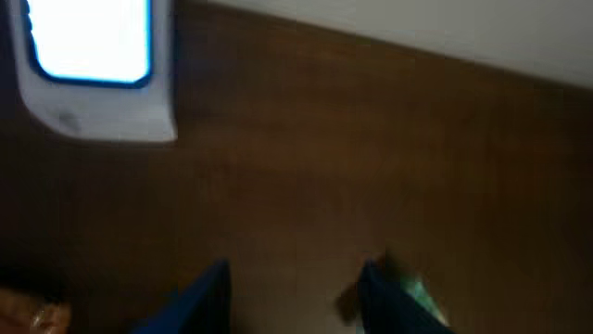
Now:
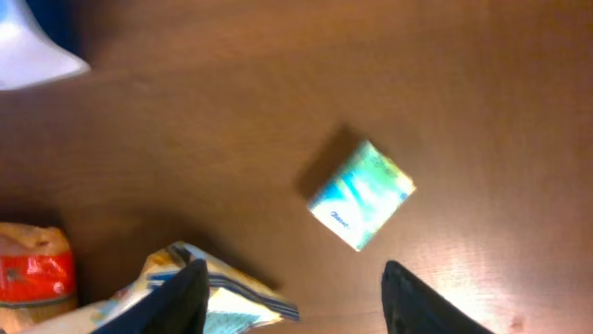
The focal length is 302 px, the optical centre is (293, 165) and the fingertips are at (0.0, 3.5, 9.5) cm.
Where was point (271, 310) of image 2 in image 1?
out of view
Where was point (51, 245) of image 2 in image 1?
[54, 328]
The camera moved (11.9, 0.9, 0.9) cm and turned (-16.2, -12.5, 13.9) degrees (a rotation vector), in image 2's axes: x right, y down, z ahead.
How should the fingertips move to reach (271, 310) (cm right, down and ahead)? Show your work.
Match in image 1: out of view, so can't triangulate
Depth ≈ 25.2 cm
Right of the camera = (x − centre x) × depth ÷ focal length = (271 − 293) × 25.2 ÷ 302 = -1.8 cm
Down from the camera = (y − centre y) × depth ÷ focal length = (310 − 165) × 25.2 ÷ 302 = 12.1 cm
From the fingertips = (right, down, depth) − fingertips = (-1.8, 12.1, 25.2) − (0.0, 3.5, 9.5) = (-1.8, 8.6, 15.7) cm
Between the fingers? no
